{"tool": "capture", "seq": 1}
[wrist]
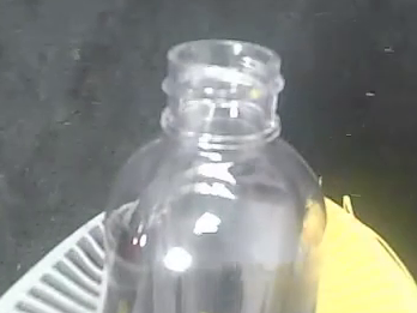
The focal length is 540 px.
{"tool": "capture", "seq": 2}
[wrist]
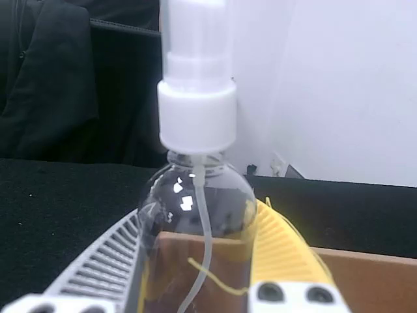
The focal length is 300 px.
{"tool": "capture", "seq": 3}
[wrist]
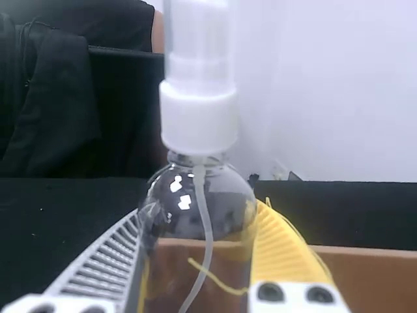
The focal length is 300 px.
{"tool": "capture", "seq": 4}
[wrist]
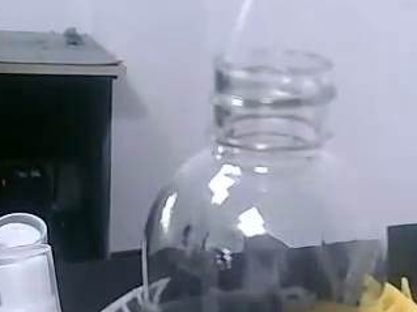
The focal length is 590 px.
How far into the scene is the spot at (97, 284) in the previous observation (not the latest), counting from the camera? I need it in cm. ~8.2 centimetres
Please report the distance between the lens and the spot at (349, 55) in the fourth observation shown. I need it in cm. ~118.7 centimetres
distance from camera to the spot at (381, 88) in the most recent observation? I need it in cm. ~110.6 centimetres
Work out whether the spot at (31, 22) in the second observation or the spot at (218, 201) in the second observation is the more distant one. the spot at (31, 22) in the second observation
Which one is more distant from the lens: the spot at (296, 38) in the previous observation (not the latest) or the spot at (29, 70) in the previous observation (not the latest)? the spot at (296, 38) in the previous observation (not the latest)
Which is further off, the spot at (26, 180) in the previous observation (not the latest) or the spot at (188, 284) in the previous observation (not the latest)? the spot at (26, 180) in the previous observation (not the latest)
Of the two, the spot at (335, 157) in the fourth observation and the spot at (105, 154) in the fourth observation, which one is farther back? the spot at (105, 154) in the fourth observation
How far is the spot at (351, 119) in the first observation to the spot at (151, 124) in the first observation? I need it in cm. ~5.8 centimetres
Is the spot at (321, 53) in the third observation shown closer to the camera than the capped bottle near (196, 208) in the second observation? no
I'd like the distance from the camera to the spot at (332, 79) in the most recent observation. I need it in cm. ~123.7 centimetres
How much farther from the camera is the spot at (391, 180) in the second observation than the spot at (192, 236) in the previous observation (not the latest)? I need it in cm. 75.1 centimetres
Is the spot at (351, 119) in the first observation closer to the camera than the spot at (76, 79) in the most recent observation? yes
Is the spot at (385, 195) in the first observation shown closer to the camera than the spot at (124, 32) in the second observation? yes
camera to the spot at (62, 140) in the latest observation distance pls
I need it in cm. ~184.8 centimetres
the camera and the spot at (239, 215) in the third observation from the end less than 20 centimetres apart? yes
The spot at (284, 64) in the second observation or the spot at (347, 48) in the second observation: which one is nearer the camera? the spot at (347, 48) in the second observation
